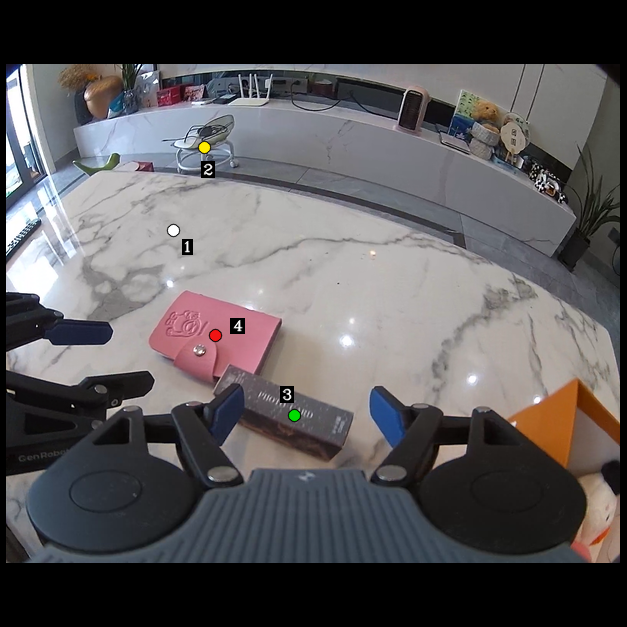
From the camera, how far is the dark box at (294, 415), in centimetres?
16.7 centimetres.
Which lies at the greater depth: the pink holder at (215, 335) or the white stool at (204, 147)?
The white stool.
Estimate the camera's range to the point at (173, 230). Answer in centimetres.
34.4 centimetres.
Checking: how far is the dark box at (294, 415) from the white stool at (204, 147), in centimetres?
135.2 centimetres.
